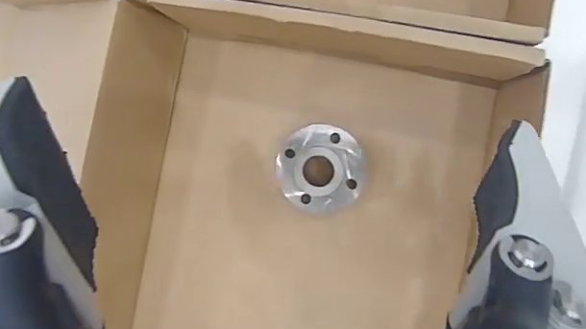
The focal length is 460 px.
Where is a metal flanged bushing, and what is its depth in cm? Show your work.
Position in the image: (320, 163)
Edges: (307, 125), (335, 210)
Span in pixels = √((335 − 307)² + (210 − 125)²) = 89 px
Actual span ≈ 5.5 cm
Distance = focal length × actual span / span in pixels = 460 × 5.5 / 89 = 28.4 cm
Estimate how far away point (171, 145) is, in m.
0.315
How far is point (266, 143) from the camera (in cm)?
30.1
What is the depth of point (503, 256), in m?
0.083
